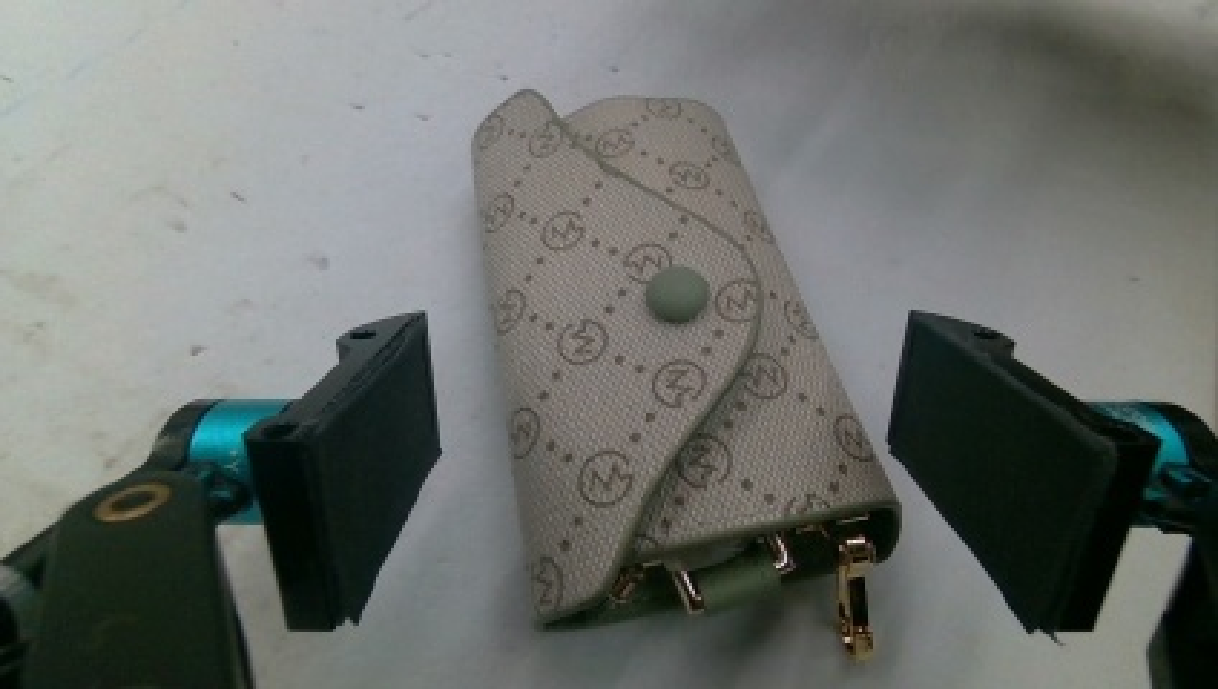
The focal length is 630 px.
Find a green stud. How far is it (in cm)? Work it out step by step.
Location: (676, 294)
Endpoints: (655, 316), (698, 273)
Size in pixels = √((698 − 655)² + (316 − 273)²) = 61 px
Real size ≈ 1.0 cm
Distance = focal length × real size ÷ size in pixels = 630 × 1.0 ÷ 61 = 10.3 cm
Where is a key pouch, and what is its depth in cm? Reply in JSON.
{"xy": [667, 368], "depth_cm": 10.0}
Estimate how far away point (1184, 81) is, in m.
0.20
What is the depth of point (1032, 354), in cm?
14.3
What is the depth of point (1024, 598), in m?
0.07
